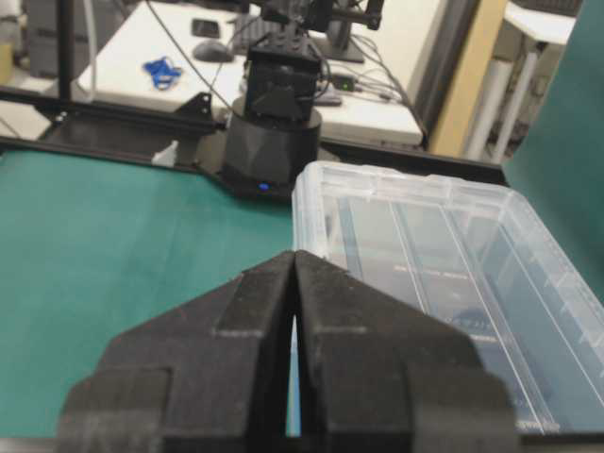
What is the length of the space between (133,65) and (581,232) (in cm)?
88.6

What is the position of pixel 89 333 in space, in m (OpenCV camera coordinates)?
(-0.182, 0.086, 0.534)

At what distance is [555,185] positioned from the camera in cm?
77.0

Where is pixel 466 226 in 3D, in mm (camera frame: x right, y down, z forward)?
(146, -7, 533)

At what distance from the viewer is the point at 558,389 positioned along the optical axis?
40.3cm

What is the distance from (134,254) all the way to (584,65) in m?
0.553

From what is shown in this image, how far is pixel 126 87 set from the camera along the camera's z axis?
1.095 m

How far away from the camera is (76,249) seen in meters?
0.640

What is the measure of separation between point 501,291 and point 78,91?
30.82 inches

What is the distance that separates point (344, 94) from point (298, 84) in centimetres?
58.2

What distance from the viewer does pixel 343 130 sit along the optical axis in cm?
111.5

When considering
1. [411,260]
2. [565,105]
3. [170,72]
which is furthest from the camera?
[170,72]

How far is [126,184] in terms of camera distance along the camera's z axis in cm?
77.5

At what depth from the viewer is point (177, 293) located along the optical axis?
598 millimetres

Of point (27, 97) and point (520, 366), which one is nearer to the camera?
point (520, 366)

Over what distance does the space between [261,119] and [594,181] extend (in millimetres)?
382

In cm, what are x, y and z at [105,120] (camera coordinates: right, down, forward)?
(-29.8, -17.7, 94.6)

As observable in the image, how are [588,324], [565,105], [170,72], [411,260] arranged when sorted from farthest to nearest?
[170,72] > [565,105] > [411,260] > [588,324]

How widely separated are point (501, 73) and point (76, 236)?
1.964 metres

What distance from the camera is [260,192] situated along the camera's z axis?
2.461 feet

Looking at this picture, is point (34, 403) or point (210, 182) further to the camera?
point (210, 182)

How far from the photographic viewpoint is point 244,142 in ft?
2.432

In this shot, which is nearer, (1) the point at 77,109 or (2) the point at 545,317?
(2) the point at 545,317
